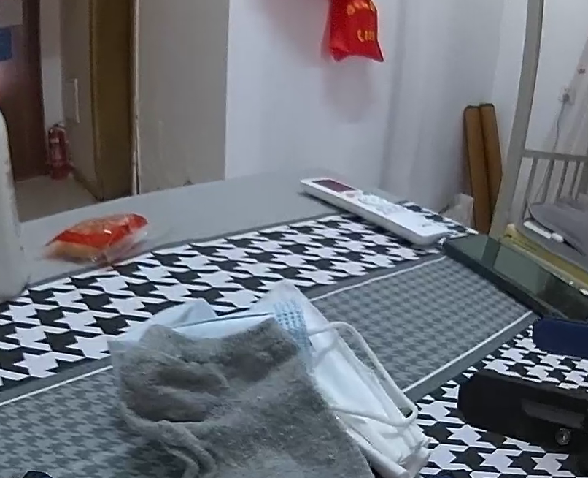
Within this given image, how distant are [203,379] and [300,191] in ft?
1.372

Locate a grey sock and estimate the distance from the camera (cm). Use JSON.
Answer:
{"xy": [249, 427], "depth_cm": 16.7}

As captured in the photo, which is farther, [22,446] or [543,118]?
[543,118]

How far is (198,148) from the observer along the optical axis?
1578 millimetres

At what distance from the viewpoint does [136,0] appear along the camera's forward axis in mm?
1765

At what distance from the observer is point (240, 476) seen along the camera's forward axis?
0.523 ft

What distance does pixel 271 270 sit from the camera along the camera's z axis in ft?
1.178

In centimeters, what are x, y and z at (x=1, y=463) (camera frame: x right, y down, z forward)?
(-13.8, 9.9, 15.9)

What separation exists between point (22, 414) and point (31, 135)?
3.755 m

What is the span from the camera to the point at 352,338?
0.754ft

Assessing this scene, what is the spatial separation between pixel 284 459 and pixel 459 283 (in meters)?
0.267

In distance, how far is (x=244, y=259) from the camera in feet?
1.230

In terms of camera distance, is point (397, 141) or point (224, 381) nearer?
point (224, 381)

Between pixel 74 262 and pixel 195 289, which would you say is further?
pixel 74 262

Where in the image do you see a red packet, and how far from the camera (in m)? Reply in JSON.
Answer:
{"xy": [100, 232], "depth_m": 0.357}

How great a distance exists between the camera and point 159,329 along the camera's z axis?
169 mm

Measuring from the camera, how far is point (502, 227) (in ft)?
4.614

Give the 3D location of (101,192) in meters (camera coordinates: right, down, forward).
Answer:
(-1.219, -0.342, 2.720)

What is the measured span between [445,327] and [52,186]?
3442mm
